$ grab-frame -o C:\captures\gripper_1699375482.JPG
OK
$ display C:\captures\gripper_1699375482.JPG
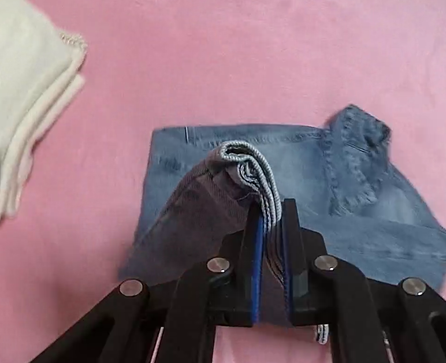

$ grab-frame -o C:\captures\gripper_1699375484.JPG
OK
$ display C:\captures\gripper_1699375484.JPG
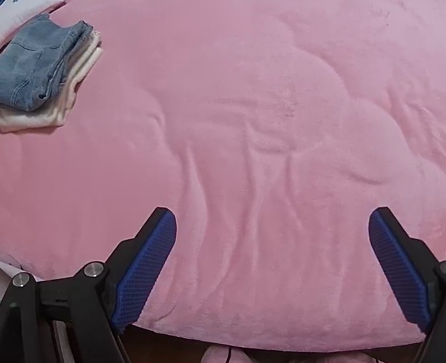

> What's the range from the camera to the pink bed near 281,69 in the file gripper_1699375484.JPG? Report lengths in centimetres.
56.3 cm
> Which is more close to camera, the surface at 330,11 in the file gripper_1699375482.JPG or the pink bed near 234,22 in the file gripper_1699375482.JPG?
The pink bed near 234,22 in the file gripper_1699375482.JPG
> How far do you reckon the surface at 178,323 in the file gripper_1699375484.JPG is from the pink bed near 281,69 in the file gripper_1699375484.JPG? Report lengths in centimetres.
52.6 cm
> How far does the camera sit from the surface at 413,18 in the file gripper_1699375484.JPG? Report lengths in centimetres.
58.5 cm
